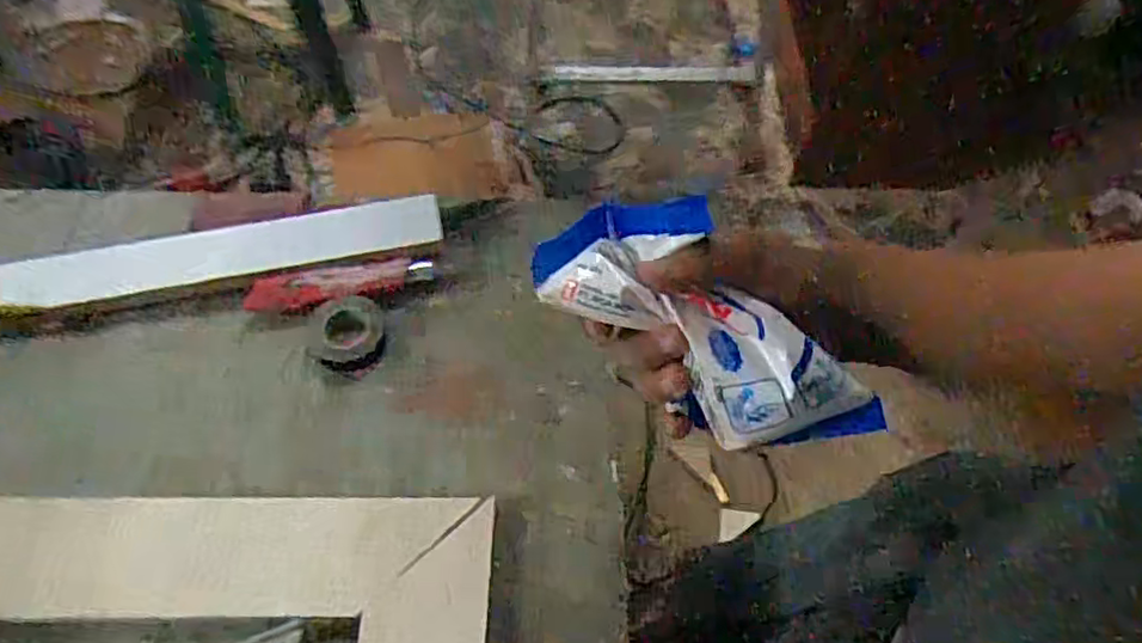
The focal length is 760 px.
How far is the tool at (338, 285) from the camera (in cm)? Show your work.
Opposite edges: (243, 298), (436, 271)
Actual span parallel to the image plane ~ 15.9 cm
Apparent span = sqrt((436 - 243)**2 + (298 - 271)**2) = 195 px
Depth = focal length * actual span / apparent span = 760 * 15.9 / 195 = 62.0 cm
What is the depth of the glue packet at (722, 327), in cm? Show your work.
Opposite edges: (536, 249), (885, 429)
Actual span parallel to the image plane ~ 18.8 cm
Apparent span = sqrt((885 - 536)**2 + (429 - 249)**2) = 393 px
Depth = focal length * actual span / apparent span = 760 * 18.8 / 393 = 36.4 cm
